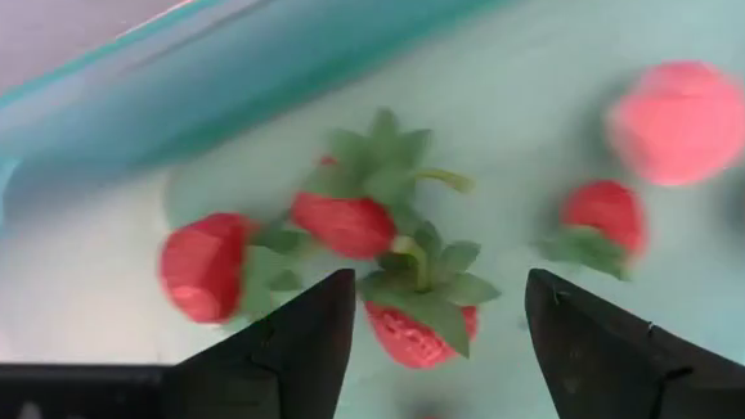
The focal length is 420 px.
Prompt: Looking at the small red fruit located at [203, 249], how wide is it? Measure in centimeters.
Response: 2.3

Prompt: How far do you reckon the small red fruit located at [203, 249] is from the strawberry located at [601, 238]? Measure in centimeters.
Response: 11.5

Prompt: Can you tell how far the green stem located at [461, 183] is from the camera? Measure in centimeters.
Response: 13.7

